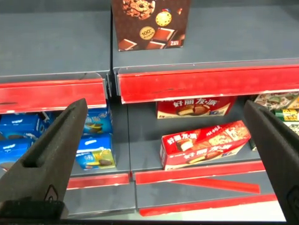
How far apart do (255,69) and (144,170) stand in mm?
449

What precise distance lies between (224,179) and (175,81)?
2.600ft

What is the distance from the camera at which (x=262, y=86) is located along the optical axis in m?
0.310

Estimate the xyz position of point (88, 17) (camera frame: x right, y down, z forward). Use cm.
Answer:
(-10.7, -16.4, 35.3)

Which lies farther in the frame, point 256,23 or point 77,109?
point 256,23

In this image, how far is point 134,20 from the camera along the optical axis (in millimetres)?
280

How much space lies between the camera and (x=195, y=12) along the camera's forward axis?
365 mm

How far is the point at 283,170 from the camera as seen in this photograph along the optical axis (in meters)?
0.087

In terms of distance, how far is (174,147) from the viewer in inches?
22.04

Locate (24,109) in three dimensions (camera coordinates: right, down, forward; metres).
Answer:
(-0.178, -0.005, 0.289)

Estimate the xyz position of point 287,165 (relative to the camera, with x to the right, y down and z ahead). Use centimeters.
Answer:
(5.8, 2.2, 8.4)

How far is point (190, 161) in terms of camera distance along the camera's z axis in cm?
61.1

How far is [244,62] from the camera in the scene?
29.9cm

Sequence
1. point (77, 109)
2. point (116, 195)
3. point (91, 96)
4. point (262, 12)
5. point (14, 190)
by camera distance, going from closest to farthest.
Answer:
point (14, 190), point (77, 109), point (91, 96), point (262, 12), point (116, 195)

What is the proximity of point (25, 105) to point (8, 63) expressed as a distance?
0.062 metres

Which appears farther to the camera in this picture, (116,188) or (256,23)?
(116,188)

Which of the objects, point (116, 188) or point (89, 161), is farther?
point (116, 188)

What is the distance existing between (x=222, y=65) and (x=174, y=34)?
0.086m

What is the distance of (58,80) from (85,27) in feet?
0.369

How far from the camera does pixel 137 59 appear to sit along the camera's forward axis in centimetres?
30.7

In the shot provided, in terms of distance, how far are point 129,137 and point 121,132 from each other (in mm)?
36

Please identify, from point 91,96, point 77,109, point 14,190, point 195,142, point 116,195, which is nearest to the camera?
point 14,190

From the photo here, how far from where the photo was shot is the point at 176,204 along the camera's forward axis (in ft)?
2.948
